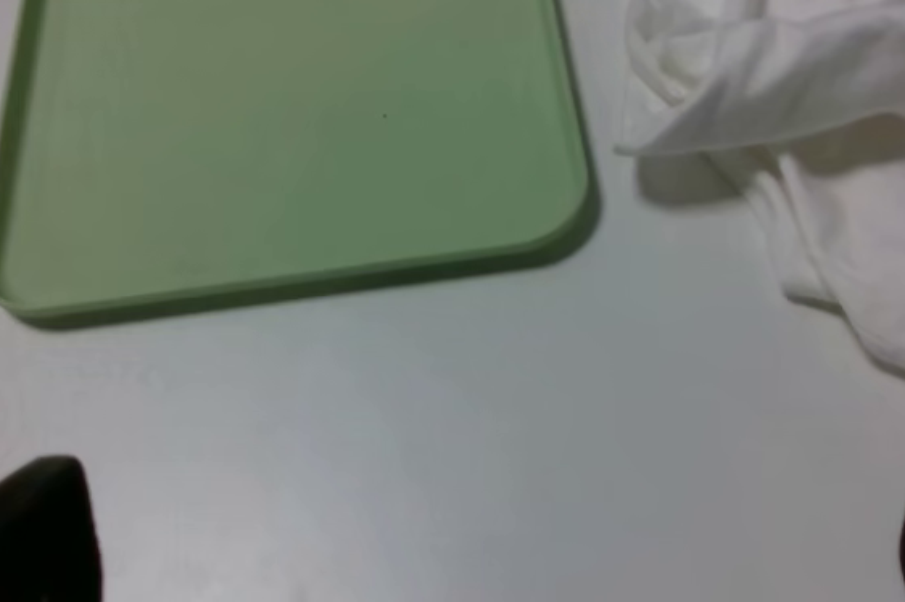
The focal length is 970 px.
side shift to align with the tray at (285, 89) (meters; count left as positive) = 0.073
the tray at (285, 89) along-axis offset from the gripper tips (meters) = 0.297
